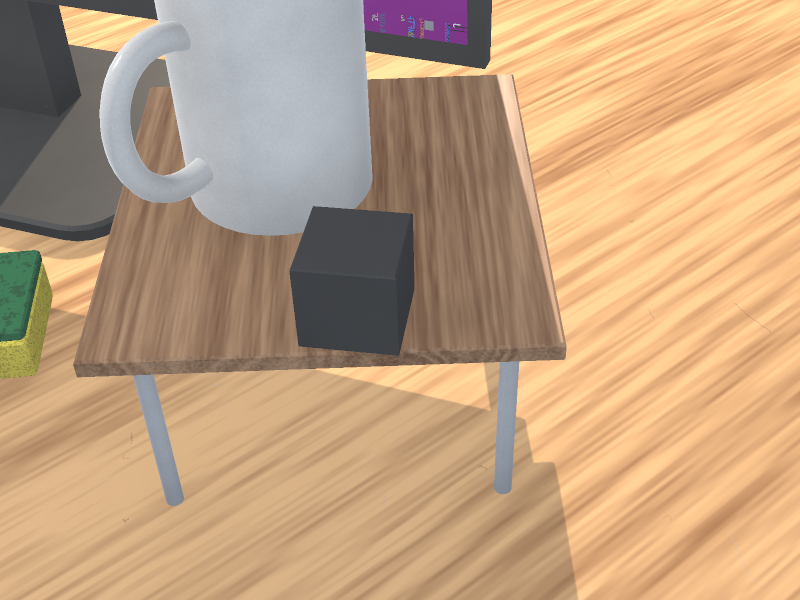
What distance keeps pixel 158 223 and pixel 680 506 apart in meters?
0.23

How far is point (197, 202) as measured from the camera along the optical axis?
425mm

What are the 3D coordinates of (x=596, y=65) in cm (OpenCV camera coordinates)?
(12.2, -14.6, 68.8)

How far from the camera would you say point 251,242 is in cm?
41.2

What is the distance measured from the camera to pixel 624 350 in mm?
499

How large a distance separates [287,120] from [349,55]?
3.1 cm

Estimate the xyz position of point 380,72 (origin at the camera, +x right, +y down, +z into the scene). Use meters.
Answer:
(-0.012, -0.141, 0.689)

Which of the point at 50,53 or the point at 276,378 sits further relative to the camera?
the point at 50,53

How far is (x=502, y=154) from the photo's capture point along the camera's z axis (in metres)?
0.45

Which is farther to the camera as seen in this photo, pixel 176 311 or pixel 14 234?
pixel 14 234

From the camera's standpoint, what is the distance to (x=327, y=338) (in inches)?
14.31

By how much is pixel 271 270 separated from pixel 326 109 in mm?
61

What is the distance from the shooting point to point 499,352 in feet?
1.21

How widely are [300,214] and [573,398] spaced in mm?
150

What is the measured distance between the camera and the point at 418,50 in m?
0.52

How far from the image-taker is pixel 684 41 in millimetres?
707

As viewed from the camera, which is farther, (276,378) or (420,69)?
(420,69)

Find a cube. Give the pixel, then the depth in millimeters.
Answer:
(353, 280), 345 millimeters
